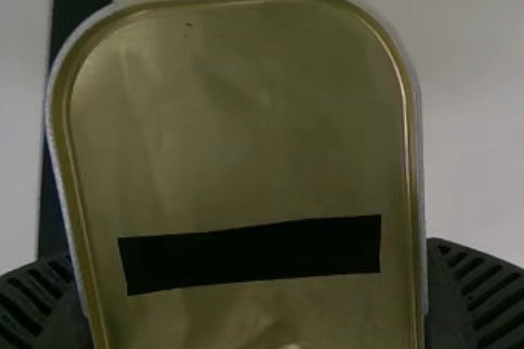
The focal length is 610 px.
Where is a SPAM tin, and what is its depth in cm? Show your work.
Location: (234, 137)
Edges: (80, 291), (425, 268)
Span in the image = √((425 − 80)² + (291 − 268)²) = 346 px
Physical span ≈ 5.5 cm
Distance from the camera = focal length × physical span ÷ span in the image = 610 × 5.5 ÷ 346 = 9.7 cm
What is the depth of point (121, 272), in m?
0.096
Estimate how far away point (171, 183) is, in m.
0.094
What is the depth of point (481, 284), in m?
0.102
